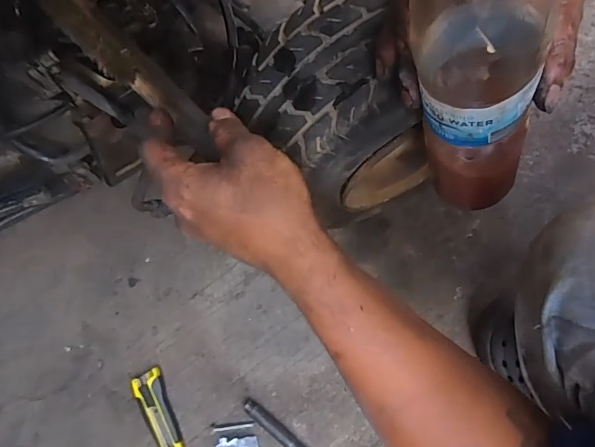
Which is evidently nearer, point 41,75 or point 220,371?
point 41,75

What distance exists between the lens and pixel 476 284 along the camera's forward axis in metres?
0.576

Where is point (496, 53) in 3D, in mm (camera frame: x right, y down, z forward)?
(92, -79, 185)

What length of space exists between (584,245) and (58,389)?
0.710 meters

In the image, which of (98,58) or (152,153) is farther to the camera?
(98,58)

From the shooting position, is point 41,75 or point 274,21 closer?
point 41,75

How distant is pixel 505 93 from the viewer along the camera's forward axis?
0.692ft

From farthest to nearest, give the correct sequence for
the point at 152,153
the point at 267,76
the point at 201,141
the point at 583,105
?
1. the point at 583,105
2. the point at 267,76
3. the point at 201,141
4. the point at 152,153

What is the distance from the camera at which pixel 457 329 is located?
56.6 centimetres

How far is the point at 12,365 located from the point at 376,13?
2.314ft

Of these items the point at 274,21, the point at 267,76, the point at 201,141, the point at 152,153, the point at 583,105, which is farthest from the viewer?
the point at 583,105

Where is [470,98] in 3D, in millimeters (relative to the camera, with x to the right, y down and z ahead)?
(92, -66, 214)

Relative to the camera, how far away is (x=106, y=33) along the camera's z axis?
1.044 ft

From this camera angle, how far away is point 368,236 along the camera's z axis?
0.605 metres

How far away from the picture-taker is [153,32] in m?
0.398

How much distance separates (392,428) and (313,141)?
0.203 m

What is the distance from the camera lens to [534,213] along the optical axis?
0.573 metres

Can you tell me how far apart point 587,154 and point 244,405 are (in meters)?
0.602

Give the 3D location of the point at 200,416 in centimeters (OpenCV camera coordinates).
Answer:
(-12.9, 26.8, 61.9)

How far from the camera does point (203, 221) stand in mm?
256

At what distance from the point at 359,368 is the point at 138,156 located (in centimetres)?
30.7

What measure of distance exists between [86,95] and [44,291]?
0.424 metres

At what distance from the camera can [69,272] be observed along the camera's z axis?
703 millimetres
